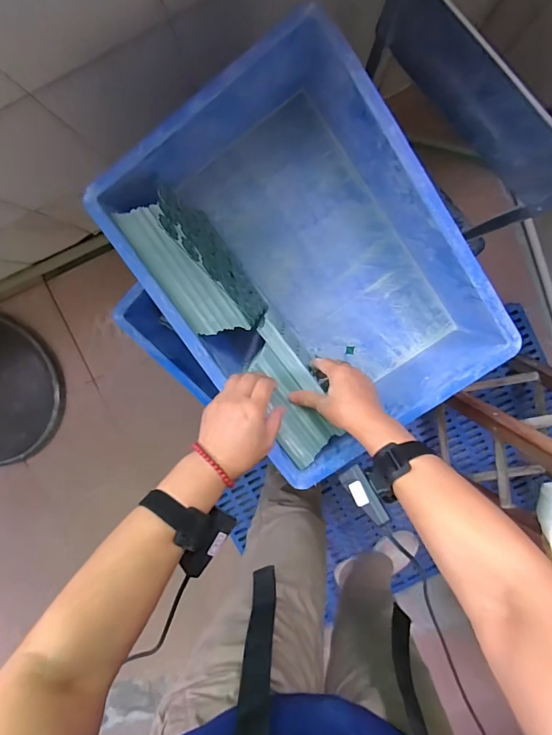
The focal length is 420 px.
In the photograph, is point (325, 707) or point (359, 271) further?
point (359, 271)

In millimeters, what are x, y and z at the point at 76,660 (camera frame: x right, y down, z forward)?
(-146, 213, 305)

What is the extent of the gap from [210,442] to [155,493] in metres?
0.07

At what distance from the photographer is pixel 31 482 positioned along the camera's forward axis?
1.31 metres

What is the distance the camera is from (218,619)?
561 mm

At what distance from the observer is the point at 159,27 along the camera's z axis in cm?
50.8

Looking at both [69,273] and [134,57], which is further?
[69,273]

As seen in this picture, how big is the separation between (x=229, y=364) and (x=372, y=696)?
44.4 centimetres

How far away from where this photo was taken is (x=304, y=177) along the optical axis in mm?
641

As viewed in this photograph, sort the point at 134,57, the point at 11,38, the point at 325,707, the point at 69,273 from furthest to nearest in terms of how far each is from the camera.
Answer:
the point at 69,273 → the point at 134,57 → the point at 11,38 → the point at 325,707

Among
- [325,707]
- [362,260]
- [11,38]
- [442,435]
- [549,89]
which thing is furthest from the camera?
[442,435]

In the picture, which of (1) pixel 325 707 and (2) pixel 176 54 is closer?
(1) pixel 325 707

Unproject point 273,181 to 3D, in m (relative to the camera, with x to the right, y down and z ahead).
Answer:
(-0.004, -0.285, 0.640)

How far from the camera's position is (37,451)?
4.059 ft

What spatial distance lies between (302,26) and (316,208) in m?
0.23

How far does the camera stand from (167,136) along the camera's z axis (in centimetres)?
48.9

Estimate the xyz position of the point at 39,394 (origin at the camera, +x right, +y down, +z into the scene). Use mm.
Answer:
(-685, 77, 1203)

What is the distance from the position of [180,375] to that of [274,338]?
23.4 cm

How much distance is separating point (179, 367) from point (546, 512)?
572mm

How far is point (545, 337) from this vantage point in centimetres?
114.7

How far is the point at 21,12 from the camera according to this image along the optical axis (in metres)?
0.43

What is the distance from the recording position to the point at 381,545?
3.863 ft

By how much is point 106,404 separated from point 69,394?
0.394 ft
